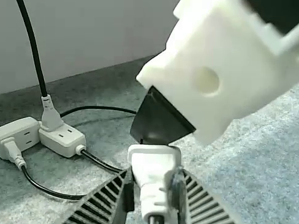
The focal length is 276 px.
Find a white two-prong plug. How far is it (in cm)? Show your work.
Pixel: (153, 162)
Endpoints: (152, 145), (166, 213)
Apparent size = sqrt((166 - 152)^2 + (213 - 145)^2) = 69 px
True size: about 3.2 cm
Distance = focal length * true size / apparent size = 276 * 3.2 / 69 = 12.8 cm
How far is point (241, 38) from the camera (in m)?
0.083
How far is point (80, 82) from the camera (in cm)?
45.7
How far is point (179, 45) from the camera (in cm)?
9.3
